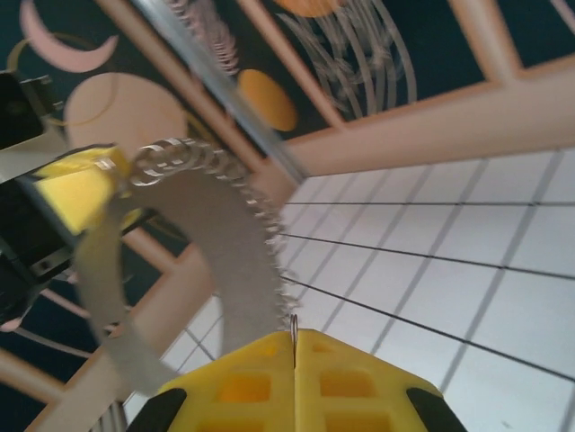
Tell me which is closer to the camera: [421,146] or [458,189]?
[458,189]

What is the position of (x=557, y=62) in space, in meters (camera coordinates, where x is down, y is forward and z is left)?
(-0.188, 0.422, -0.324)

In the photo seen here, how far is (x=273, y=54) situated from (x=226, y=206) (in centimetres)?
60.8

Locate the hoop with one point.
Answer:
(225, 244)

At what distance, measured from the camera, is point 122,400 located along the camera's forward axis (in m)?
0.806

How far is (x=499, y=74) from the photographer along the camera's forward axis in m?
0.473

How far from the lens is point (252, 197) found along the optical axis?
216 mm

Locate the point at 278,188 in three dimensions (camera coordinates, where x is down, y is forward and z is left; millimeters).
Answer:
(-88, 1007, 26)

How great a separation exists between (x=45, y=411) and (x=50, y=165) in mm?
764

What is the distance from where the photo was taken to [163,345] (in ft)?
2.811

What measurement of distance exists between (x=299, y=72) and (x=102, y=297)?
640mm

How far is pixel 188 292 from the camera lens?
881 millimetres

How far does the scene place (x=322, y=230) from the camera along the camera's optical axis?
73.2 cm

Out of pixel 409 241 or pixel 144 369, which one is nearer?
pixel 144 369

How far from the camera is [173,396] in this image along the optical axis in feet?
0.202

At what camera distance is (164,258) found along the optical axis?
0.854 metres

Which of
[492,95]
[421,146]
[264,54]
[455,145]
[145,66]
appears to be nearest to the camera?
[492,95]

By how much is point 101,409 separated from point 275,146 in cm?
76.1
